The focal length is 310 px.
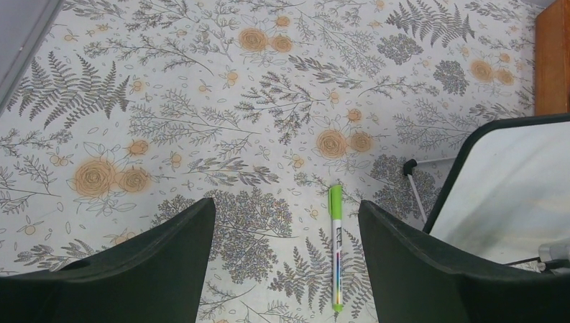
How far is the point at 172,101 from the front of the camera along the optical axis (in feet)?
1.265

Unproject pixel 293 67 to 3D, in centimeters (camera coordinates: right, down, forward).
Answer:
(1.2, -12.8, 42.7)

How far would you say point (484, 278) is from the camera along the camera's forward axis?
56 mm

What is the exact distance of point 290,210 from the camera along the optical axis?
1.195 feet

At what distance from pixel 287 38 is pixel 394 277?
0.404 metres

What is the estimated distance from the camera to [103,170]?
0.347m

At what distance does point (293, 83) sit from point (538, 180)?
0.289 metres

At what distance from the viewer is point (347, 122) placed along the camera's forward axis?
41.3cm

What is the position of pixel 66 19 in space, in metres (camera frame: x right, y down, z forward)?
(-0.278, -0.181, 0.400)

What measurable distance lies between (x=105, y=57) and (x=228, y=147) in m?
0.193

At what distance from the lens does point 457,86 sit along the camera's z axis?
461 mm

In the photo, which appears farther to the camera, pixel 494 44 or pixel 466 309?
pixel 494 44

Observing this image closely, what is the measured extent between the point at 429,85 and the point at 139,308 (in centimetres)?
47.6

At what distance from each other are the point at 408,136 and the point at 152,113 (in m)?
0.333

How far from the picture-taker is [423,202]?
39.3cm

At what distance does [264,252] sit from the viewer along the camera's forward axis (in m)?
0.345

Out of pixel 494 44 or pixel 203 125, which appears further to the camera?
pixel 494 44

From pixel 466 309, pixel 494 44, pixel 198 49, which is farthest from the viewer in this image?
pixel 494 44

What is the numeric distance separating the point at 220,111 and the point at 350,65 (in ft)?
0.647

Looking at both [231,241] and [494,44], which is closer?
[231,241]

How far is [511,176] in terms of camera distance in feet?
0.790

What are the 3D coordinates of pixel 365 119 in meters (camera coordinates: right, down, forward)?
(0.109, -0.057, 0.418)

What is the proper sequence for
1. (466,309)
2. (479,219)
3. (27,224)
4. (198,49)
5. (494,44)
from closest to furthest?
1. (466,309)
2. (479,219)
3. (27,224)
4. (198,49)
5. (494,44)
